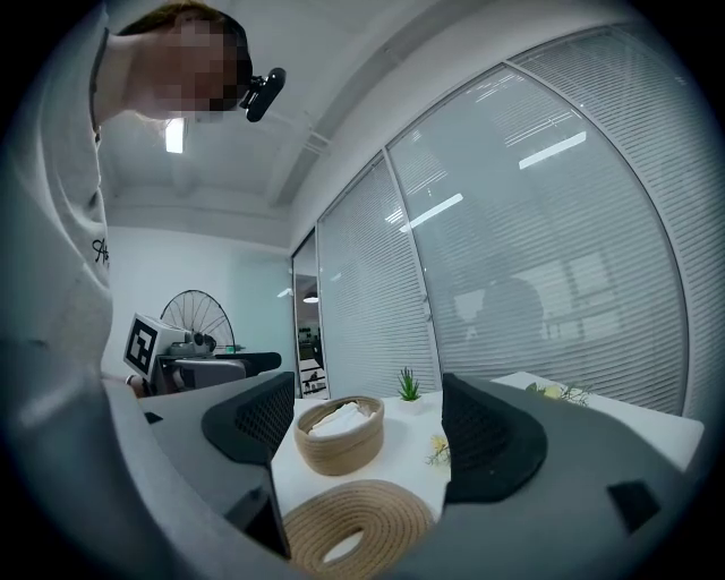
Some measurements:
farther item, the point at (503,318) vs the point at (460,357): the point at (460,357)
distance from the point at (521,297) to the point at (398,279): 24 inches
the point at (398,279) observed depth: 38 inches
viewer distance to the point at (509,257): 21 inches
